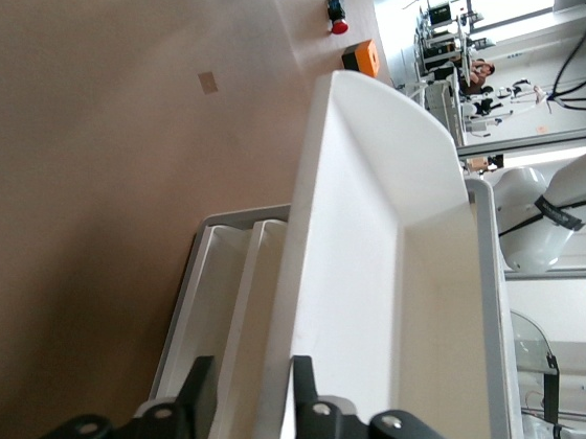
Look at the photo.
The camera depth at the spot at (3, 106) is 0.274 meters.
Along the camera's viewing axis, the spot at (343, 84) is 0.253 meters out.
The spot at (271, 105) is at a depth of 0.628 meters.
The front-to-back separation from the spot at (487, 413) back to the spot at (116, 185) is 0.092 meters.
